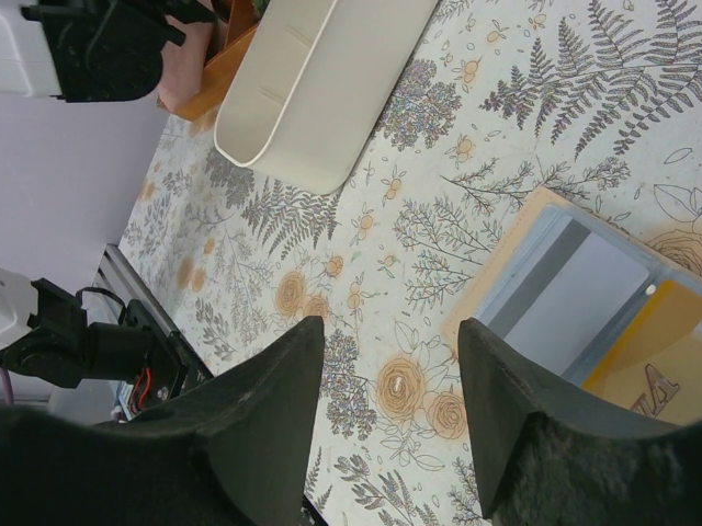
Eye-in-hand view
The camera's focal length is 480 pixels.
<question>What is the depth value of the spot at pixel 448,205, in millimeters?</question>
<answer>approximately 309 millimeters</answer>
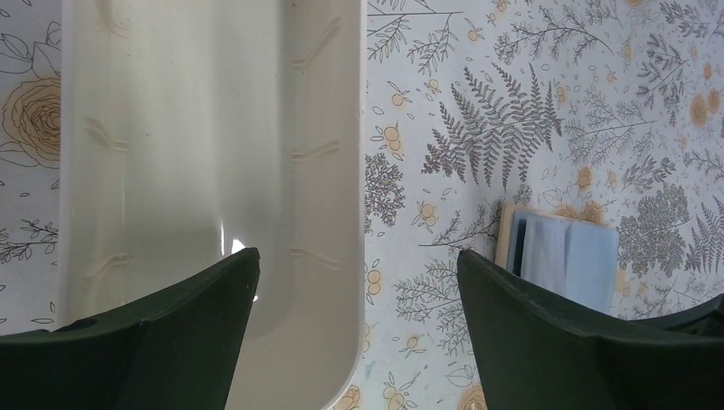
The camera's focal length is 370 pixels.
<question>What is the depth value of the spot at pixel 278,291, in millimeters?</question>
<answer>approximately 215 millimeters</answer>
